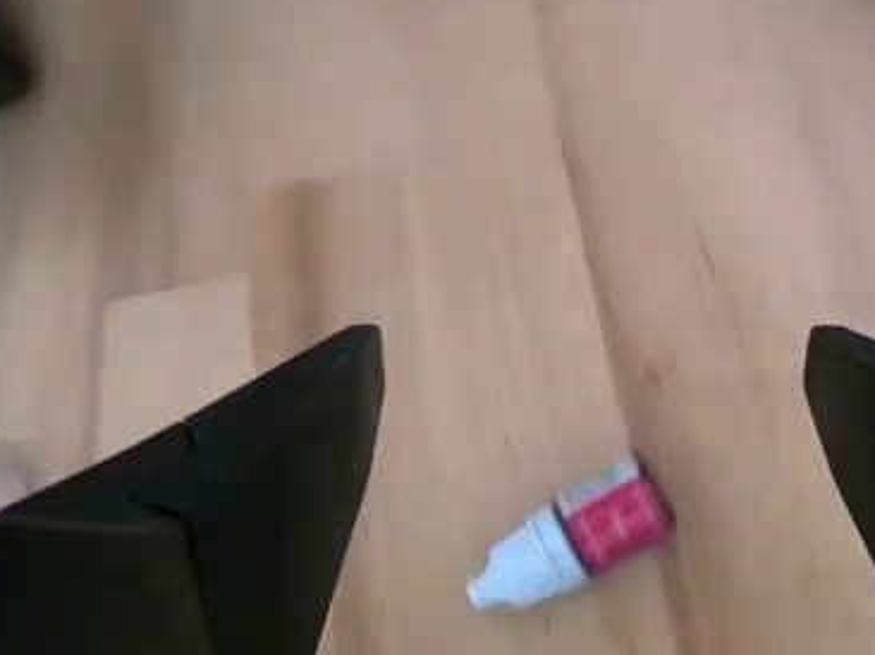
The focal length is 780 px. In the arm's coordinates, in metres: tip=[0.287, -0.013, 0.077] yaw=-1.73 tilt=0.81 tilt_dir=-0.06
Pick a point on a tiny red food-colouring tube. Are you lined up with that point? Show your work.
Tiny red food-colouring tube: at (574, 529)
Where the gripper would land, going straight down: (611, 462)
Gap right in the picture ~ -0.009 m
Gap up in the picture ~ -0.016 m
Picture right, in the arm's axes = (cos(yaw), sin(yaw)) = (cos(-1.73), sin(-1.73)) = (-0.159, -0.987)
Picture up, in the arm's axes = (-sin(yaw), cos(yaw)) = (0.987, -0.159)
Move = gap right * picture right + gap up * picture up = -0.009 * (-0.159, -0.987) + (-0.016) * (0.987, -0.159) = (-0.014, 0.011) m
Goal = tip + move = (0.287, -0.013) + (-0.014, 0.011) = (0.273, -0.002) m
Distance to move = sqrt((-0.014)**2 + 0.011**2) = 0.018 m
Lined up (within 0.02 m)? 0.018 < 0.02, so yes
